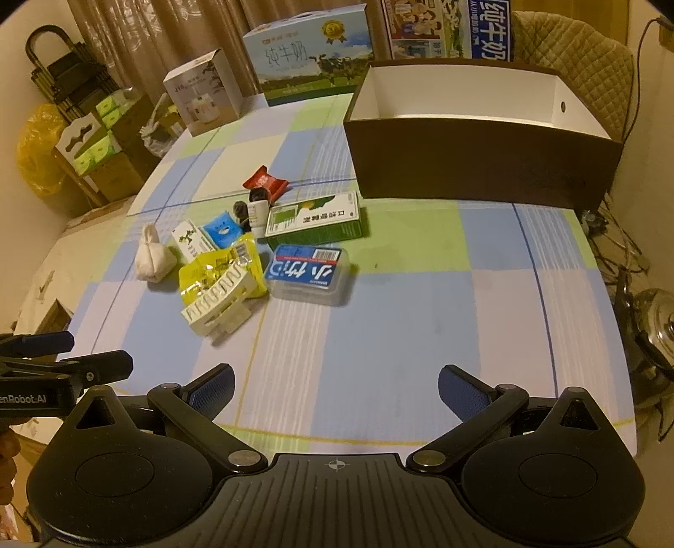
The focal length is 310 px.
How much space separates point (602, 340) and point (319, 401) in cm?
29.1

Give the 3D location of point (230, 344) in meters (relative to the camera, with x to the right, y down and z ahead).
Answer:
(-0.116, 0.057, 0.329)

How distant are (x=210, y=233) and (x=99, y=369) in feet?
1.040

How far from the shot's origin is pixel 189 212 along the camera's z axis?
496mm

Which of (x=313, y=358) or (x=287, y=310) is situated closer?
(x=313, y=358)

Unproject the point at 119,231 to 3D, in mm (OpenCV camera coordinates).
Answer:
(-447, -126, 532)

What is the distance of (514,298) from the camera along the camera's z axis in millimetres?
284

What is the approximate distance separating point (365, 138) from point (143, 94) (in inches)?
56.98

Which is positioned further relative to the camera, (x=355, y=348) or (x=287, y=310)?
(x=287, y=310)

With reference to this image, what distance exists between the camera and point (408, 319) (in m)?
0.301

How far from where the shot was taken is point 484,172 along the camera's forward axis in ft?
1.065

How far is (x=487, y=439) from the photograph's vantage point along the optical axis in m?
0.063

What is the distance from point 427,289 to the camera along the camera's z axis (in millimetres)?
314

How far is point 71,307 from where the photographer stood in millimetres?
882

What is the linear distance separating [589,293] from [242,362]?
38.4cm

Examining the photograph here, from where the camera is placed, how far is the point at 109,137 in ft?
2.946

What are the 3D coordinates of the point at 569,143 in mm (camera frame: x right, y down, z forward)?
(259, -165, 250)

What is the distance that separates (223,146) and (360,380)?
57.7 cm

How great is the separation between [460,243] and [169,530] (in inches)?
14.13

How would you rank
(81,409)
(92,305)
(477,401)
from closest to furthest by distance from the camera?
(81,409), (477,401), (92,305)

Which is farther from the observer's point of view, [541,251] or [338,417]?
[541,251]

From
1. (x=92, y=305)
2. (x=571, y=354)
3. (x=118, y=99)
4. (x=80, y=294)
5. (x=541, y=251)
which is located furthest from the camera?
(x=118, y=99)

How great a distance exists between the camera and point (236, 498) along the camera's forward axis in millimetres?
45
